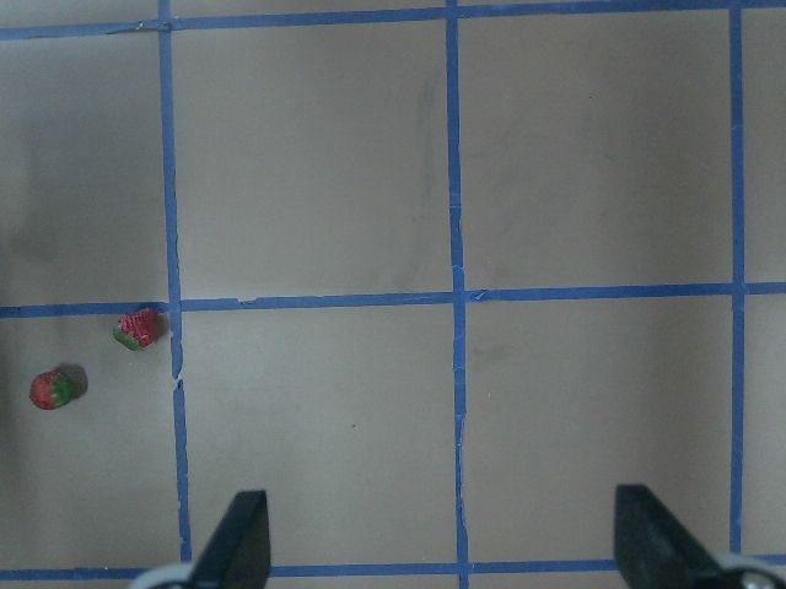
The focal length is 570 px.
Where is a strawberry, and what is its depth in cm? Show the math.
Pixel: (135, 331)
Endpoints: (131, 312), (142, 348)
Apparent size = √((142 - 131)² + (348 - 312)²) = 38 px
Real size ≈ 3.0 cm
Distance = focal length × real size / apparent size = 570 × 3.0 / 38 = 45.0 cm
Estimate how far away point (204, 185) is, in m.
0.484
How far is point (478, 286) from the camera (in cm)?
48.5
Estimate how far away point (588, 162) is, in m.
0.478
